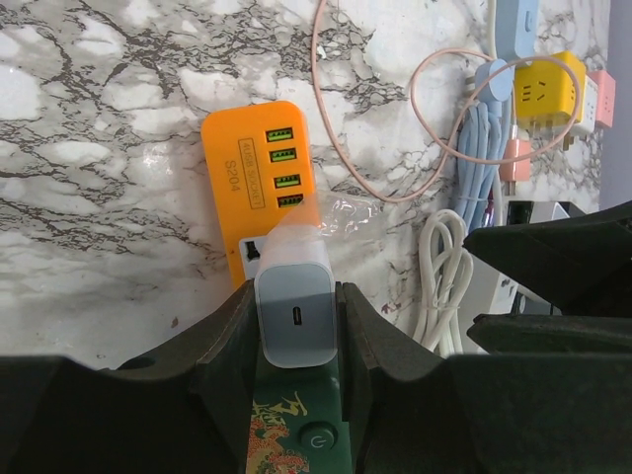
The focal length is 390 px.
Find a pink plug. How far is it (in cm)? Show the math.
Pixel: (606, 83)
Endpoints: (601, 70), (609, 128)
Size in the image = √((609 - 601)² + (128 - 70)²) = 59 px
Physical size ≈ 7.2 cm
Depth = focal length · physical size / size in the image = 390 · 7.2 / 59 = 47.6 cm
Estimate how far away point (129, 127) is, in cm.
18.1
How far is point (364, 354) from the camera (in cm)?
8.2
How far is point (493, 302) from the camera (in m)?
0.327
